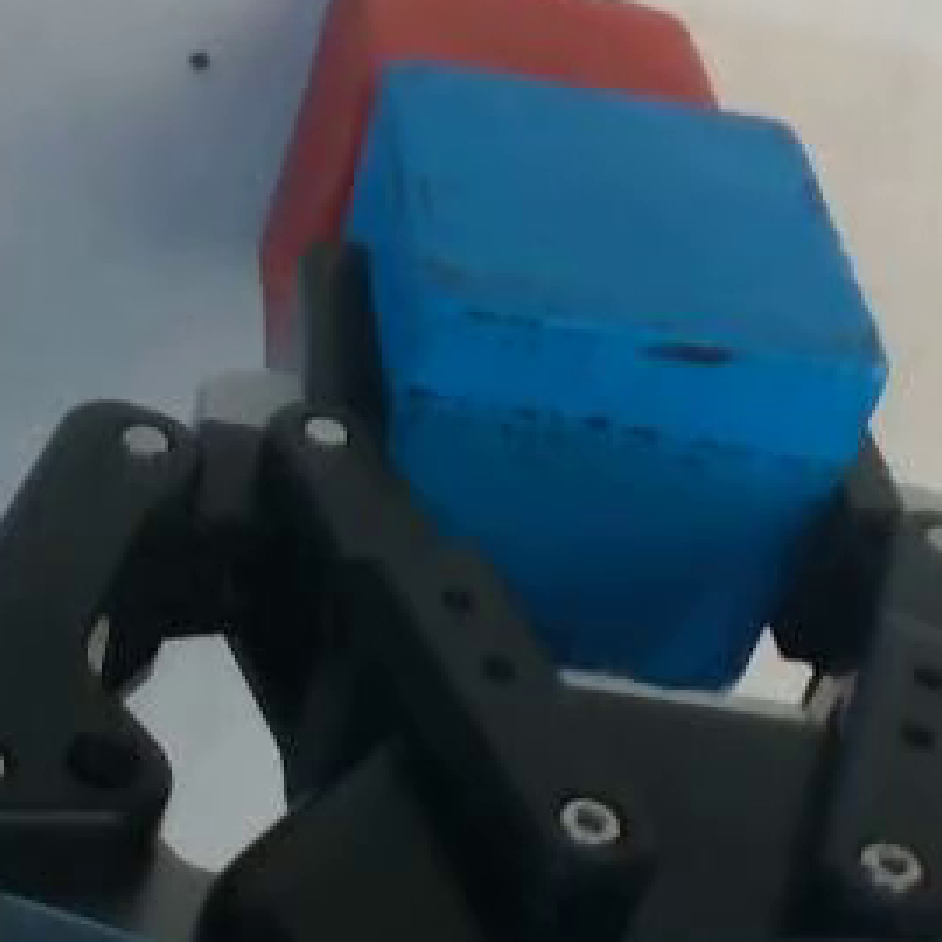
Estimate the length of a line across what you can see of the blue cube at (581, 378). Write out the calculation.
Real size ≈ 4.4 cm
Opposite edges: (383, 344), (863, 427)
Apparent size = √((863 - 383)² + (427 - 344)²) = 487 px
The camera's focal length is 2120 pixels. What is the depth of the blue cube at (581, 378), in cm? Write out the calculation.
Depth = focal length × real size / apparent size = 2120 × 4.4 / 487 = 19.2 cm
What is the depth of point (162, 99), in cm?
30.9
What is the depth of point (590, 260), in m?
0.199
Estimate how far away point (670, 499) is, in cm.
19.9
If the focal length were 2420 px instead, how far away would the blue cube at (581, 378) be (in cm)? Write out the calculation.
Depth = focal length × real size / apparent size = 2420 × 4.4 / 487 = 21.9 cm
